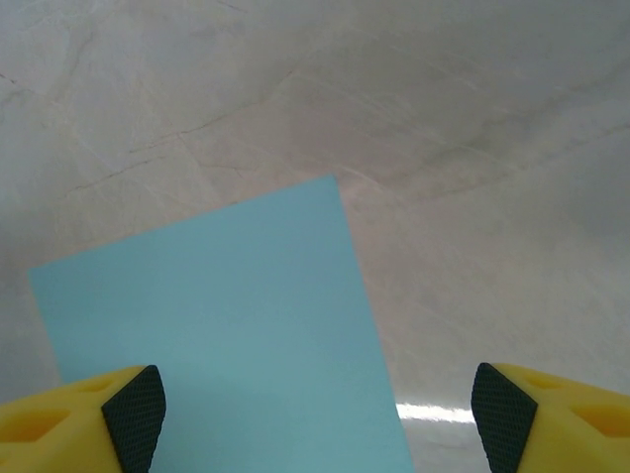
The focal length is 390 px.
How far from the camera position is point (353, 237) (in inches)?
5.92

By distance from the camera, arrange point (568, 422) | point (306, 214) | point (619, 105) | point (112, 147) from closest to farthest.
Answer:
point (568, 422)
point (619, 105)
point (306, 214)
point (112, 147)

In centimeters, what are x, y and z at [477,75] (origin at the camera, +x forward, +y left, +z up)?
(12.7, -5.3, 5.3)

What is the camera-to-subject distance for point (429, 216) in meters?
0.14

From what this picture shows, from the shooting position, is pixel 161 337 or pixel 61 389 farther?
pixel 161 337

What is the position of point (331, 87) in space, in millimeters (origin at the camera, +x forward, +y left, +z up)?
(144, -6, 55)

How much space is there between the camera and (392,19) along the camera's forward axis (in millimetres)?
133

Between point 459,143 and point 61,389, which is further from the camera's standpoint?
point 459,143

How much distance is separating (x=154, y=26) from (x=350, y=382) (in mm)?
172

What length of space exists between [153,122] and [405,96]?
0.11 metres

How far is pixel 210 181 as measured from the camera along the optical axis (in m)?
0.17

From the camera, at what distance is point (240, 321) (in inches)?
6.86

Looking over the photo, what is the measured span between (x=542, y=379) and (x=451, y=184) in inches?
2.89

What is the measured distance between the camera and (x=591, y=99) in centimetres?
11.8

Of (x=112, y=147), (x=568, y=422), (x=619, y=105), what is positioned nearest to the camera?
(x=568, y=422)

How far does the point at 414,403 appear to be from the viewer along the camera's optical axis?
0.15 m

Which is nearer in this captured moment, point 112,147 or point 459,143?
point 459,143

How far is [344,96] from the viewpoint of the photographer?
0.469 ft

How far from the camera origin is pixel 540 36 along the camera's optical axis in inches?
4.72

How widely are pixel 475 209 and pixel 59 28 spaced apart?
0.670 ft

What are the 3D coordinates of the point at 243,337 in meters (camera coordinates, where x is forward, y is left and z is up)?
(0.175, 0.032, -0.046)

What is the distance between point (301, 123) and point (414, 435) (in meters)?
0.13
